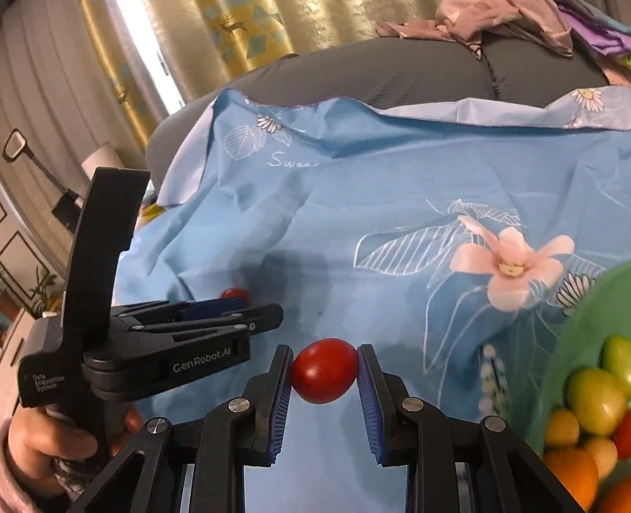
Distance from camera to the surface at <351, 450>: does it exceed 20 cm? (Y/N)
N.
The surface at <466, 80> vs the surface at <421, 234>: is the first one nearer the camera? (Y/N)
N.
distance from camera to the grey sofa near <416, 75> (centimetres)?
About 34.8 cm.
